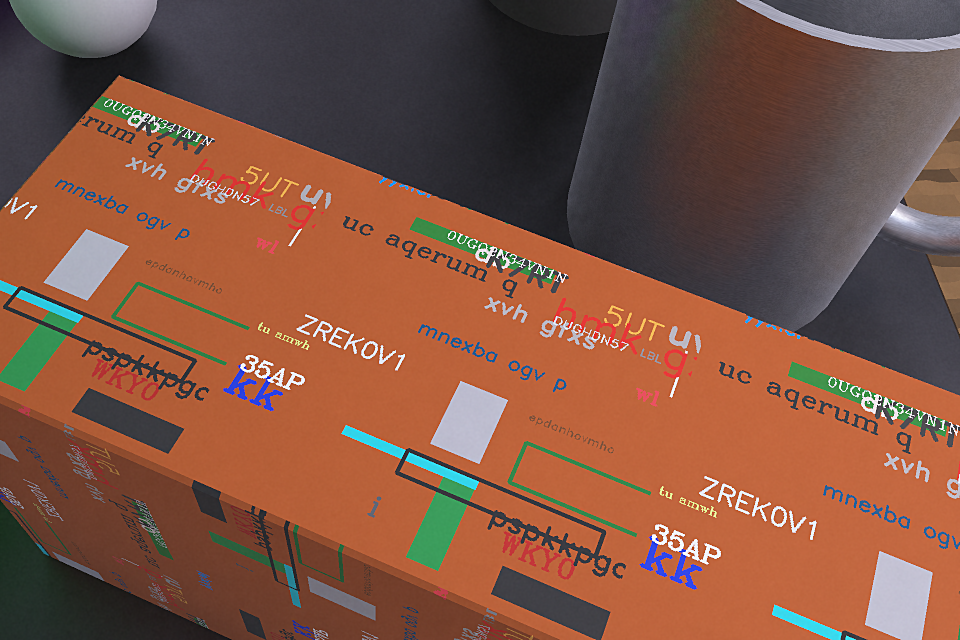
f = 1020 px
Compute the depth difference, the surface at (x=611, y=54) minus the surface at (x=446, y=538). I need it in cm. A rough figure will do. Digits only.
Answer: 9
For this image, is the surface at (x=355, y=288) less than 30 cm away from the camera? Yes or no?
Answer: yes
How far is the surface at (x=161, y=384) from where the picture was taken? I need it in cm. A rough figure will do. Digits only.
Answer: 14
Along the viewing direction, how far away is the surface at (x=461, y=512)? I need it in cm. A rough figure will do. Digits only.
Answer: 14
